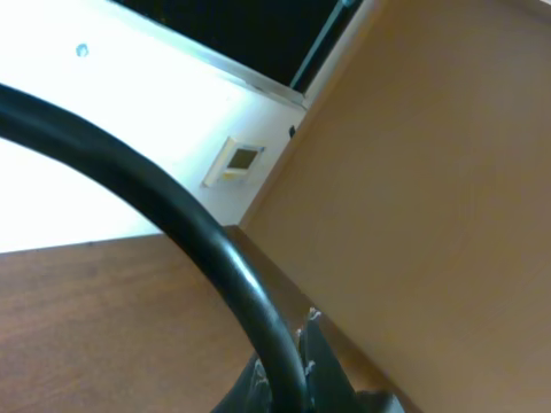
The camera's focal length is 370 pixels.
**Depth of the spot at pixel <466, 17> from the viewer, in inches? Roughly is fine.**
29 inches or so.

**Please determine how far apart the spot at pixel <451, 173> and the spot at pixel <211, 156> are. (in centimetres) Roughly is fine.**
Around 50 centimetres, point to point.

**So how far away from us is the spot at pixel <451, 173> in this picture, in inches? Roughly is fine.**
Roughly 30 inches from the viewpoint.

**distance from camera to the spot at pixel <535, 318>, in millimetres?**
I'd estimate 679 millimetres.

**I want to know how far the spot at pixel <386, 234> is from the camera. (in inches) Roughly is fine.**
33 inches, roughly.

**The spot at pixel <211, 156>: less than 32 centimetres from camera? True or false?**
false

